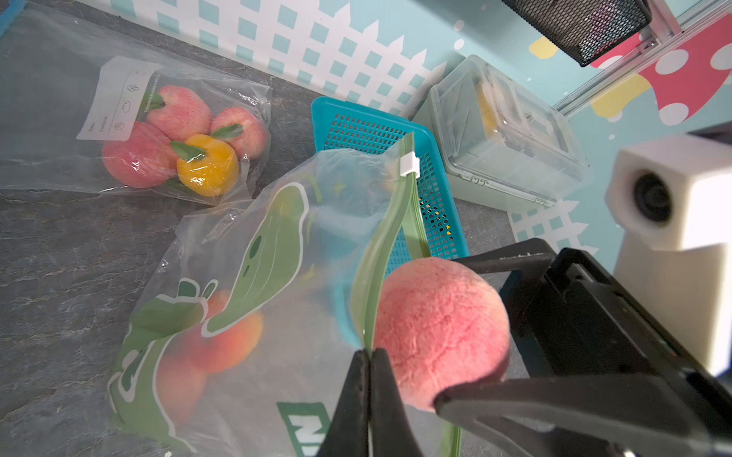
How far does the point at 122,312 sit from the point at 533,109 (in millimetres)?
782

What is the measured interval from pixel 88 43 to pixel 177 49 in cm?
10.8

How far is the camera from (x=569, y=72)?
2.090 feet

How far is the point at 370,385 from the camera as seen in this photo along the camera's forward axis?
7.8cm

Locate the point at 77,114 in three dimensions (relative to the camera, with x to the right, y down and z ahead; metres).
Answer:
(-0.377, -0.130, 0.331)

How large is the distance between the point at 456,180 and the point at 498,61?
29.6 cm

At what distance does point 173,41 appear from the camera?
1.443ft

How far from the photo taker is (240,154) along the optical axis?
359 mm

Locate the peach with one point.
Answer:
(439, 328)

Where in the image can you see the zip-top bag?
[257, 277]

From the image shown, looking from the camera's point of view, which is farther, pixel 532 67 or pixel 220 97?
pixel 532 67

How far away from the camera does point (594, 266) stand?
0.439 feet

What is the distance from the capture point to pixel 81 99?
0.339 metres

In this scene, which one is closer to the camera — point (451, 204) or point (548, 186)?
point (451, 204)

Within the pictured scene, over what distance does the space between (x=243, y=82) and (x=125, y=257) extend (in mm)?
327

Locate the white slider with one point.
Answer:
(410, 164)

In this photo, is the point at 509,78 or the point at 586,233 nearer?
the point at 509,78

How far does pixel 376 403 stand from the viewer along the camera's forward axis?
0.229ft

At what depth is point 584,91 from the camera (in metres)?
0.666

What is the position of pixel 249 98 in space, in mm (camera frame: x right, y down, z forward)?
(-220, -213, 472)
